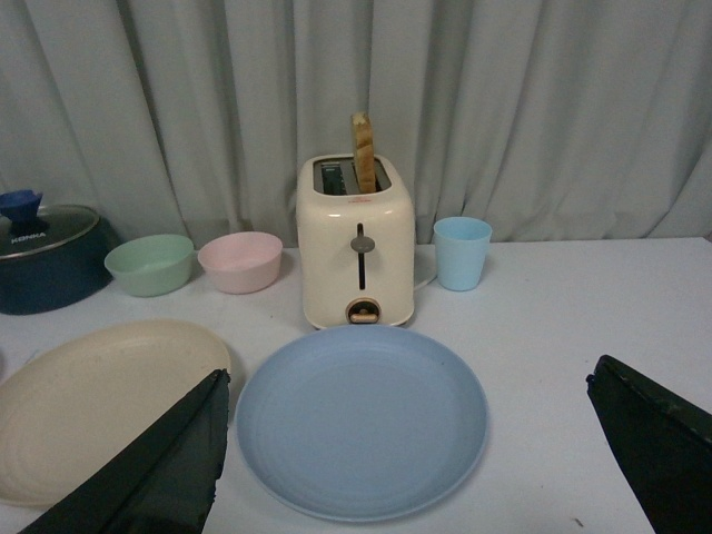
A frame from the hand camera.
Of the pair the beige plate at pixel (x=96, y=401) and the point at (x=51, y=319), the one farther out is the point at (x=51, y=319).
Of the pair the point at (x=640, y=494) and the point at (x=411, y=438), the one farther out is the point at (x=411, y=438).
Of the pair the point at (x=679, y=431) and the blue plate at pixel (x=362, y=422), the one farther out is the blue plate at pixel (x=362, y=422).
